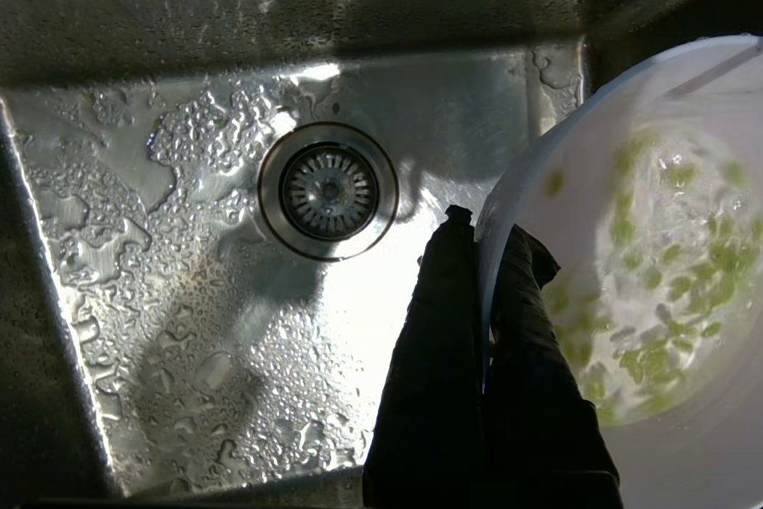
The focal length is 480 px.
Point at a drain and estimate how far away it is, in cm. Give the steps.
Pixel: (328, 184)
Opposite edges: (259, 191), (396, 191)
Size in pixels = 396 - 259 = 137 px
Real size ≈ 11.0 cm
Distance from the camera = focal length * real size / size in pixels = 480 * 11.0 / 137 = 38.5 cm
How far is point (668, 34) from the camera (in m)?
0.278
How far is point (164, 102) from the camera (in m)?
0.353
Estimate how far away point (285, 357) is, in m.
0.419
